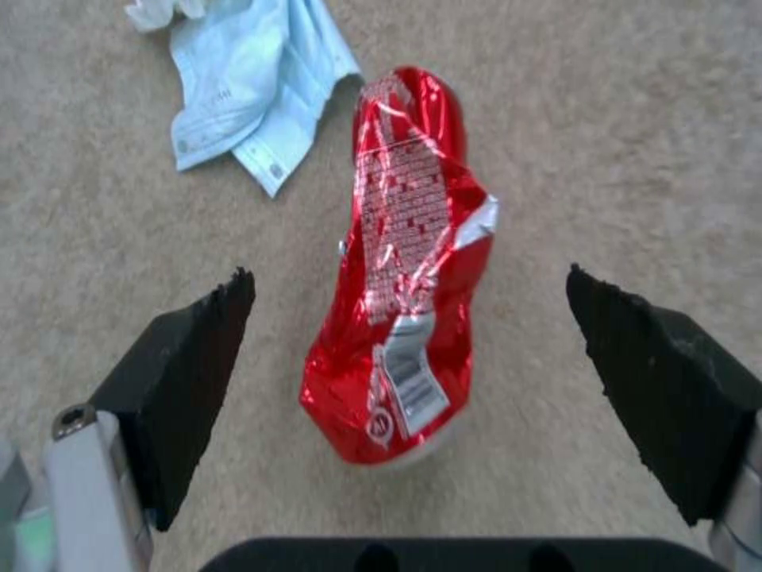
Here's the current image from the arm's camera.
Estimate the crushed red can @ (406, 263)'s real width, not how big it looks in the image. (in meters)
My estimate is 0.050 m.

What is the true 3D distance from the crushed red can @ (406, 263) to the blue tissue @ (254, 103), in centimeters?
Straight line: 13.0 cm.

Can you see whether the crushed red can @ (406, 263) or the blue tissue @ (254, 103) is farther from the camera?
The blue tissue, it's more distant.

